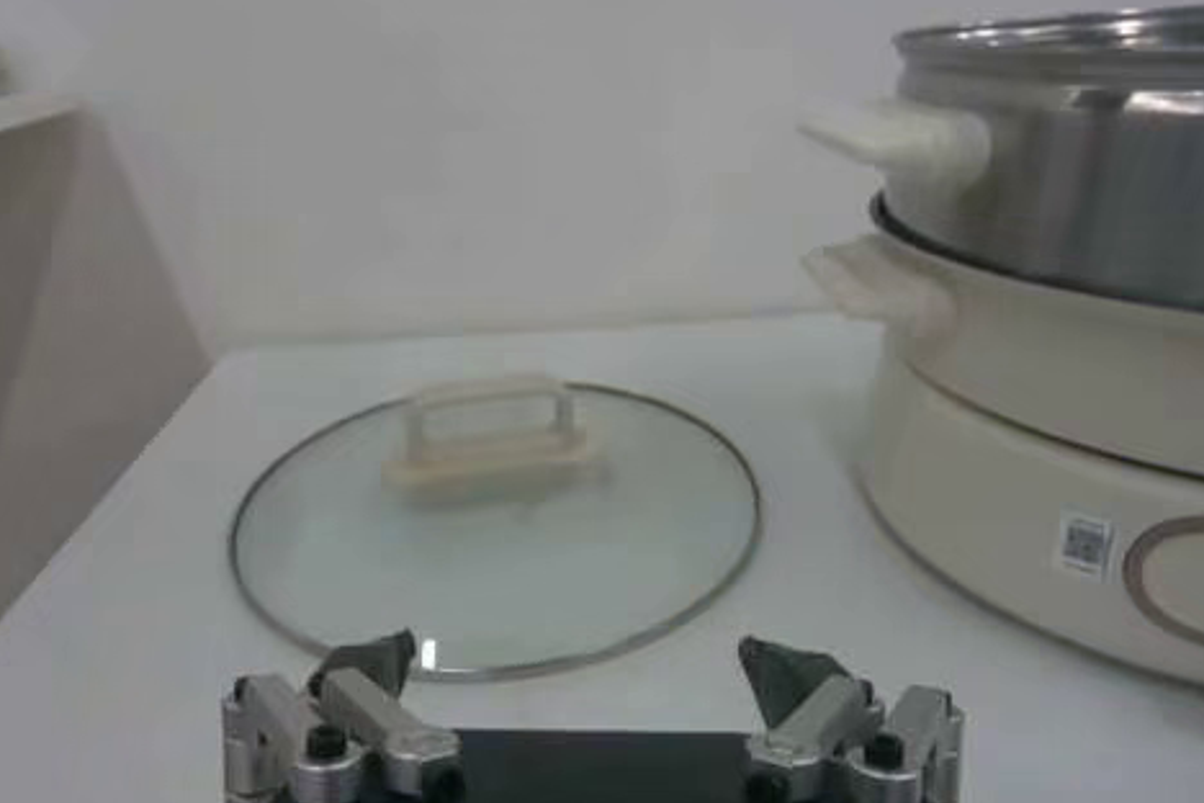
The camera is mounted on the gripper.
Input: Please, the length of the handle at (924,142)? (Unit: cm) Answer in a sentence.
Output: The maximum extent of the handle at (924,142) is roughly 7.5 centimeters.
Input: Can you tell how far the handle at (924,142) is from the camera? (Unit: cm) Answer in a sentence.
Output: In this image, the depth of the handle at (924,142) is roughly 29.6 centimeters.
